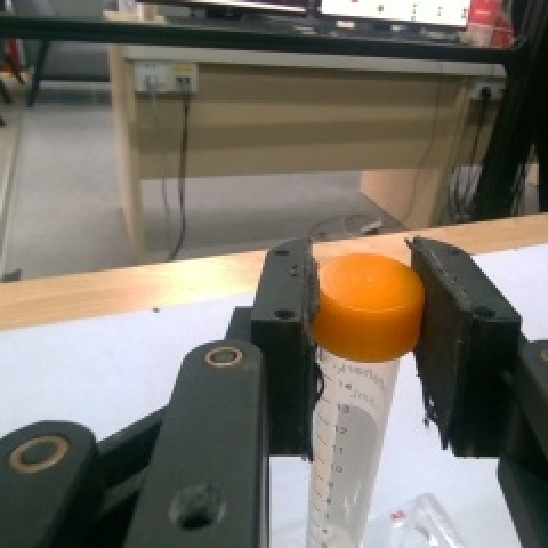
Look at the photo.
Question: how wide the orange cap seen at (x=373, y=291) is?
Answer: Roughly 1.9 centimetres.

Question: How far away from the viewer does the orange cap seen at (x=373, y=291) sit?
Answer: Roughly 9.3 centimetres.

